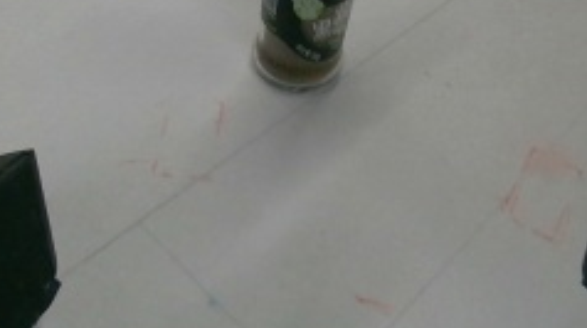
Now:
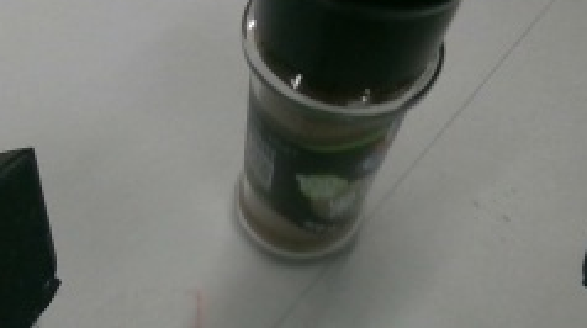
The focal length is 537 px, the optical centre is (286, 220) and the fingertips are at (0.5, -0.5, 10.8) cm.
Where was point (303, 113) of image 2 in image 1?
out of view
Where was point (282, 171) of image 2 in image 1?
out of view
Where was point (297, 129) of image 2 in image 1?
out of view
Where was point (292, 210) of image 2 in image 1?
[288, 33]
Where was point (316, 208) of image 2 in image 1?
[304, 29]
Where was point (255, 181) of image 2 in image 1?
[266, 15]
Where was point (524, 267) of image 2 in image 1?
[456, 113]
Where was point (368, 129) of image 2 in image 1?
out of view
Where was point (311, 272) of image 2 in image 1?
[302, 99]
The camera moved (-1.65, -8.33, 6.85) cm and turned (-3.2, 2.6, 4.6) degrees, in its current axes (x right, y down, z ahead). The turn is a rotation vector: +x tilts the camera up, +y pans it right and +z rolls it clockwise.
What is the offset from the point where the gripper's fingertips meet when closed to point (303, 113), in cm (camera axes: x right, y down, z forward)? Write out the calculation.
Match in image 1: out of view, so can't triangulate
Depth ≈ 11.0 cm
Right of the camera = (x − centre x) × depth / focal length = (303 − 286) × 11.0 / 537 = 0.3 cm
Down from the camera = (y − centre y) × depth / focal length = (113 − 220) × 11.0 / 537 = -2.2 cm
Offset = (right, down, depth) − fingertips = (0.3, -2.2, 11.0) − (0.5, -0.5, 10.8) = (-0.2, -1.7, 0.2) cm
Between the fingers? maybe
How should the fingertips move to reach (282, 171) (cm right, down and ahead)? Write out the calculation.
Match in image 1: out of view, so can't triangulate
Depth ≈ 13.0 cm
Right of the camera = (x − centre x) × depth / focal length = (282 − 286) × 13.0 / 537 = -0.1 cm
Down from the camera = (y − centre y) × depth / focal length = (171 − 220) × 13.0 / 537 = -1.2 cm
Offset = (right, down, depth) − fingertips = (-0.1, -1.2, 13.0) − (0.5, -0.5, 10.8) = (-0.6, -0.7, 2.2) cm
Between the fingers? no
